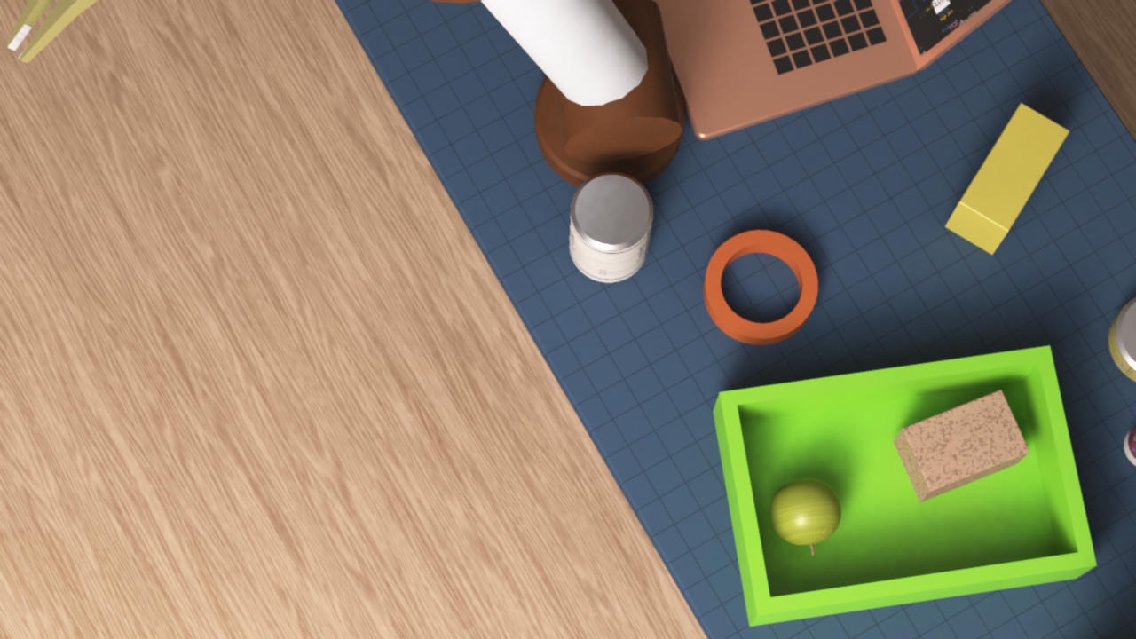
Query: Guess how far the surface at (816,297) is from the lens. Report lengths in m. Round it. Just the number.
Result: 2.0
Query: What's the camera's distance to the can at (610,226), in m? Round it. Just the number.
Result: 1.9
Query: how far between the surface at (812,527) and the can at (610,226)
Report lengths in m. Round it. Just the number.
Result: 0.3
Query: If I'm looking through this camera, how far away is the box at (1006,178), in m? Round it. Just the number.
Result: 2.0
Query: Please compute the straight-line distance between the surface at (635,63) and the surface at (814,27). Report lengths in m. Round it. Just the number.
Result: 0.3
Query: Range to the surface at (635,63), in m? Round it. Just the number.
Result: 1.9
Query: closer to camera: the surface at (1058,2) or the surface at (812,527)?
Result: surface at (812,527)
